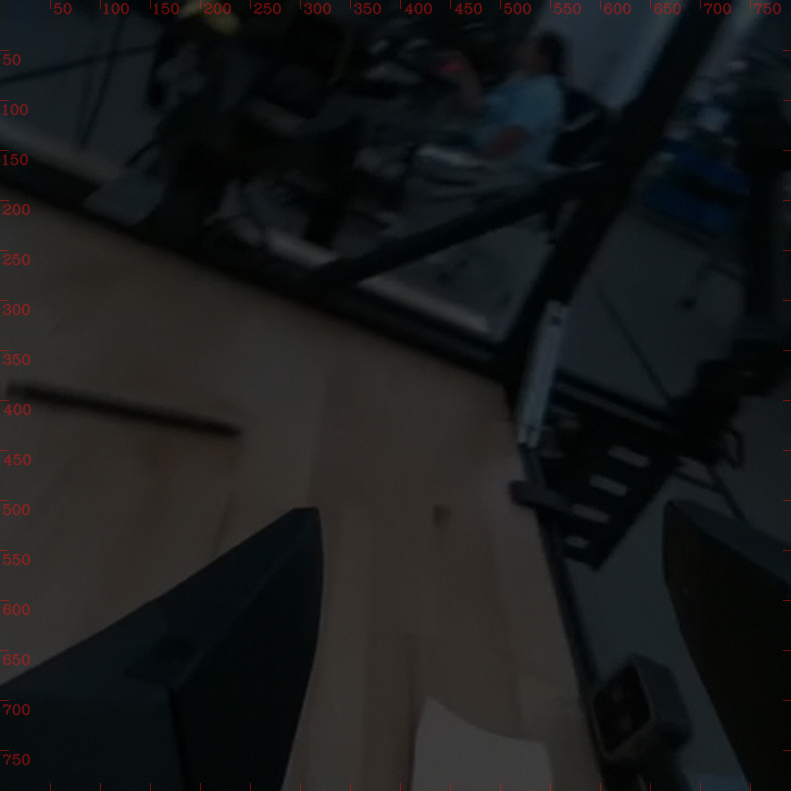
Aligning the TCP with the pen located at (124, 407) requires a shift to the left.
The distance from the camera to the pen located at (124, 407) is 18.2 inches.
